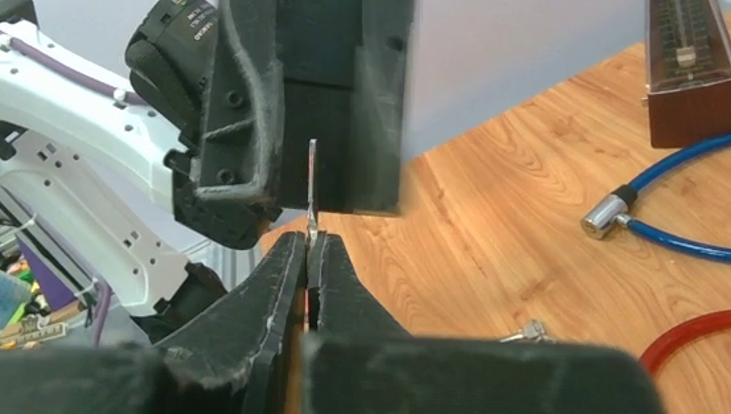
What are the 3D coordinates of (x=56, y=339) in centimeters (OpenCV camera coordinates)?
(-47.2, 20.2, 84.0)

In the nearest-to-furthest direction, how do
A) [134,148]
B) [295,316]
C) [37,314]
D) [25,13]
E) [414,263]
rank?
[295,316], [134,148], [25,13], [414,263], [37,314]

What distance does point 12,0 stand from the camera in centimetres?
39.7

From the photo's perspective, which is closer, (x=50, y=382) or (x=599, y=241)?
(x=50, y=382)

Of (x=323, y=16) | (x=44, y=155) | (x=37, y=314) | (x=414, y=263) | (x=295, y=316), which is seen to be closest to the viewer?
(x=295, y=316)

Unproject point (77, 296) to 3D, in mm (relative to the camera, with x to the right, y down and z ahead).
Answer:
(-420, 131, 803)

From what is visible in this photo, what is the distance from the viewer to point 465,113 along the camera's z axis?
2.813 feet

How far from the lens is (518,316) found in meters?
0.54

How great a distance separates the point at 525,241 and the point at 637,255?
0.357 feet

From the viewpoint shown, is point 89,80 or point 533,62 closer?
point 89,80

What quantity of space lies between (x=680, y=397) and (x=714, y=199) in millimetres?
211

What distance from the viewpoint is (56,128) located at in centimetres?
37.9

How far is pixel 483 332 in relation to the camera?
21.35 inches

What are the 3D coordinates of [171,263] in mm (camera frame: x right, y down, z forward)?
(-185, 54, 531)

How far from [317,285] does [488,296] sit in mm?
491

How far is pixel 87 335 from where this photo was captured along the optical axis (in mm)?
801

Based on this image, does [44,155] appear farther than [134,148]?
Yes

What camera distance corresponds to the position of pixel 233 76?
0.686ft

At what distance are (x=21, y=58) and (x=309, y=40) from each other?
0.27m

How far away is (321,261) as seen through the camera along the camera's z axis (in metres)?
0.12

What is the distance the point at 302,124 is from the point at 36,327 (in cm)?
86.9

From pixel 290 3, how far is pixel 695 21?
487 mm

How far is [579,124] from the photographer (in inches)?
28.40
